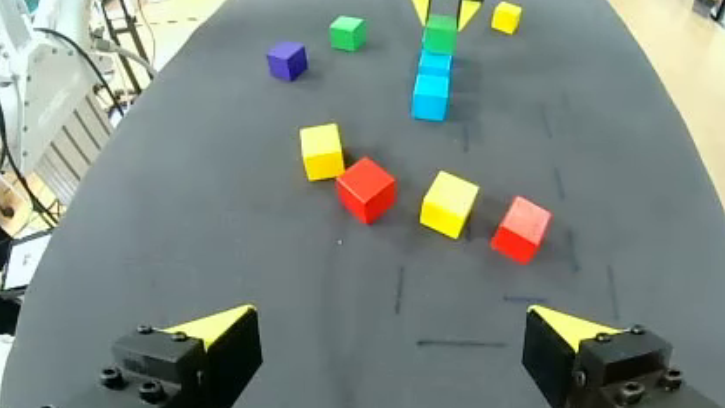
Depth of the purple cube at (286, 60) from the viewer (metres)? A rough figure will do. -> 0.34 m
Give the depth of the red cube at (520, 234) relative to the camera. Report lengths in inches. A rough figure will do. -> 9 in
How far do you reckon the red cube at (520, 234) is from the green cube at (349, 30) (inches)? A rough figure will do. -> 11 in
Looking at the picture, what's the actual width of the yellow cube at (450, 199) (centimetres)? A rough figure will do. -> 3 cm
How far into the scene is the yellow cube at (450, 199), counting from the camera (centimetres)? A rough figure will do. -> 25 cm
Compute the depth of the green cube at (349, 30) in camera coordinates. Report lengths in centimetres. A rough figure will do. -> 38 cm
